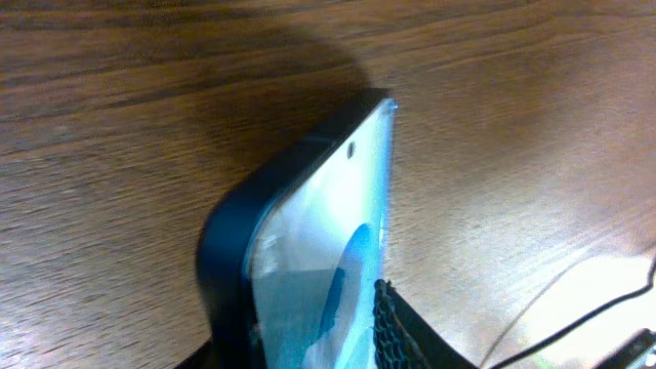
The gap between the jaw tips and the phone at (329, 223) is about 28 mm.
